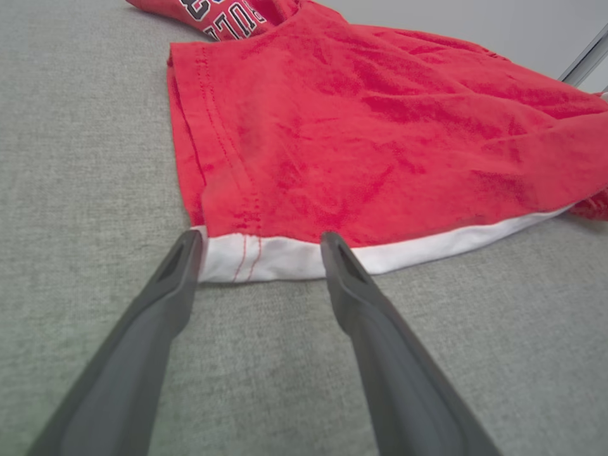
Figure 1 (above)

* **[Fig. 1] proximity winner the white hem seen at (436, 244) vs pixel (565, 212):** The white hem seen at (436, 244)
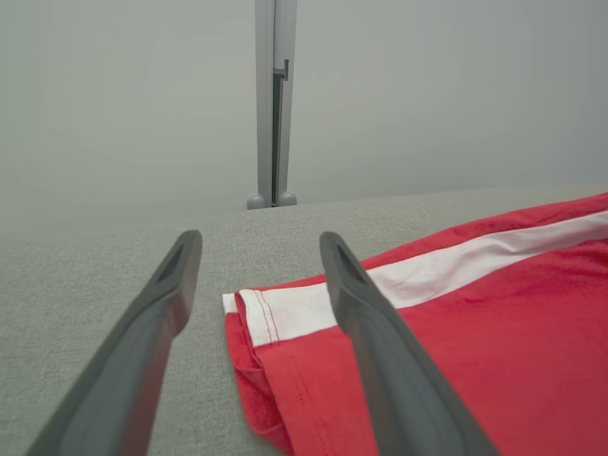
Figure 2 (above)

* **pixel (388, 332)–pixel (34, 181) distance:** 69 cm
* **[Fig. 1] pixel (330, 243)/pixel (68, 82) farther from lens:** Pixel (68, 82)
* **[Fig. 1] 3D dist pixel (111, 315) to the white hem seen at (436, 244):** 13 cm
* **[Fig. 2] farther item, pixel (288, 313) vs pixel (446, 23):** Pixel (446, 23)
